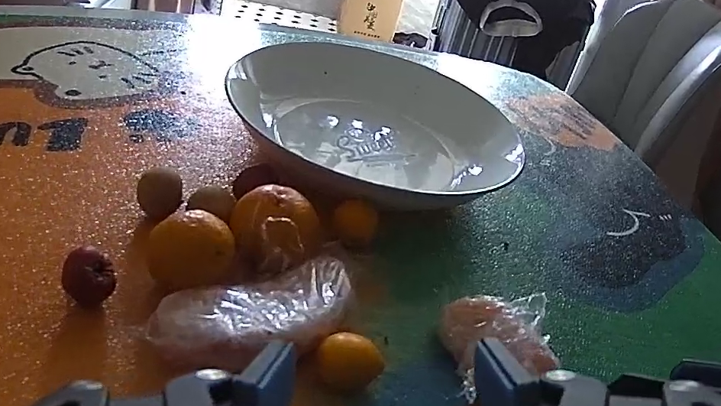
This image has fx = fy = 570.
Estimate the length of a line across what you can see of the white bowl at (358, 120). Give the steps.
Actual size ≈ 19.5 cm
Edge pixels: (225, 86), (523, 165)
Apparent size = √((523 − 225)² + (165 − 86)²) = 308 px
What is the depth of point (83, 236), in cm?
25.2
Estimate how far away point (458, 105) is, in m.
0.430
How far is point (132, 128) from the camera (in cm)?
33.8
